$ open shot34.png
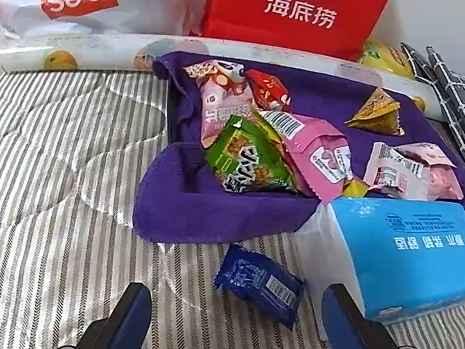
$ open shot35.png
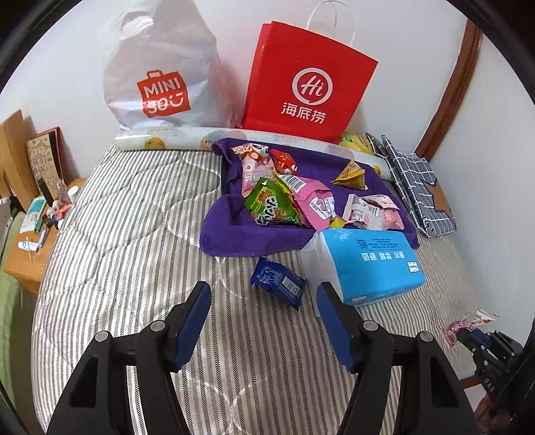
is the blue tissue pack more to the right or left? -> Right.
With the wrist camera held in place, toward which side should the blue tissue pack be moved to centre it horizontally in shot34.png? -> Left.
